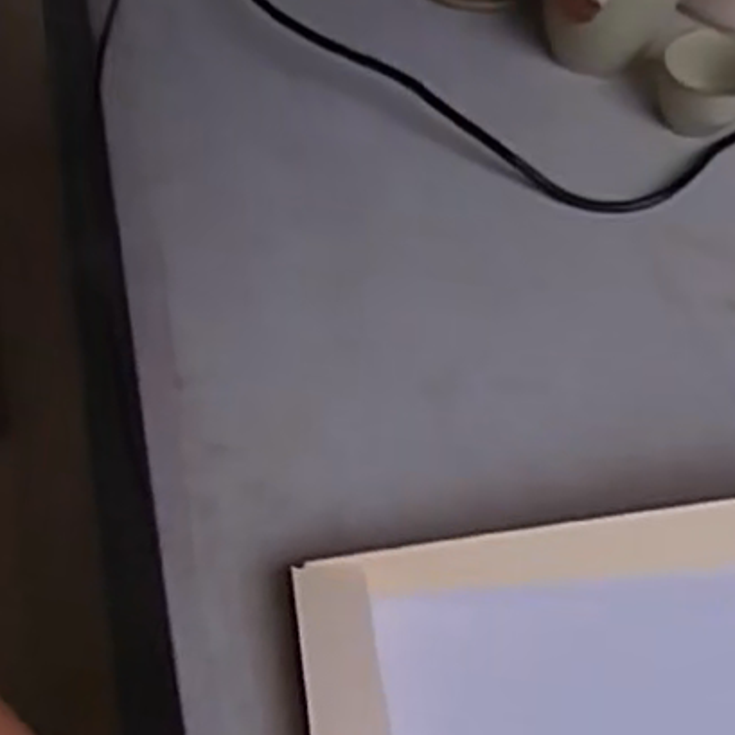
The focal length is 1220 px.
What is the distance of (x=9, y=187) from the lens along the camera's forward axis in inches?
65.71

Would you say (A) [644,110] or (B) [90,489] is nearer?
(A) [644,110]

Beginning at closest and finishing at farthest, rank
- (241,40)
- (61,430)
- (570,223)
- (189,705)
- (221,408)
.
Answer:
(189,705) → (221,408) → (570,223) → (241,40) → (61,430)

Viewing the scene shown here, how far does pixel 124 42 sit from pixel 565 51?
0.258 meters

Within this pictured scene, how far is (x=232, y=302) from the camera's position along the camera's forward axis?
0.598 metres

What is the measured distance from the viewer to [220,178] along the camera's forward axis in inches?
26.35

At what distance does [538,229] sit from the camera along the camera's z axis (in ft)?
2.053

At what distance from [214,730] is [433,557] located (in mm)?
108

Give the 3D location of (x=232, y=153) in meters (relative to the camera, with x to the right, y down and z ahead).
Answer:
(-0.074, -0.117, 0.676)

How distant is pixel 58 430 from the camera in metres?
1.307

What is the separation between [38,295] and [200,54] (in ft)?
2.104

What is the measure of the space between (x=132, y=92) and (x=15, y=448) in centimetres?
70.3

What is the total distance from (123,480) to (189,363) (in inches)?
30.67

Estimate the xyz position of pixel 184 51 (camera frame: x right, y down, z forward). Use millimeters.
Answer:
(-106, -182, 712)

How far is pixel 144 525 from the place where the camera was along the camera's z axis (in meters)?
1.317

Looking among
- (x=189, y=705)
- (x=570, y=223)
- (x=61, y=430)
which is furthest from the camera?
(x=61, y=430)

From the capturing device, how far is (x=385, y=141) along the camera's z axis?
0.666 meters

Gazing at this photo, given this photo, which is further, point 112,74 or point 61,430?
point 61,430

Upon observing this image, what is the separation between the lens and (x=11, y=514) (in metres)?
1.320

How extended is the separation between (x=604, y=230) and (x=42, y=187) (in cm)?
120.9

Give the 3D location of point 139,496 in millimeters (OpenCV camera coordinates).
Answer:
(-246, 139, 1305)

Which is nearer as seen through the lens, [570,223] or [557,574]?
[557,574]

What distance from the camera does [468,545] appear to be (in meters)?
0.479
